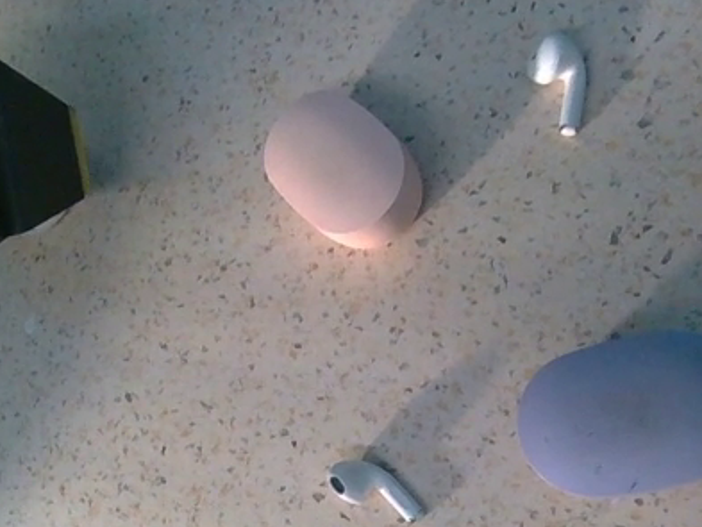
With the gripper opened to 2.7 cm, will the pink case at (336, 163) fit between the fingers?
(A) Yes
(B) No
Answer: (B)
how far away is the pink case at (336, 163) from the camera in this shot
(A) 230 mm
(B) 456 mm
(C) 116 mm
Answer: (A)
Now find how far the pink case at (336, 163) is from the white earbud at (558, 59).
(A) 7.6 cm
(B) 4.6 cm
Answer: (A)
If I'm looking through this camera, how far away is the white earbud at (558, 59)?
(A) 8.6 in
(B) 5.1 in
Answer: (A)
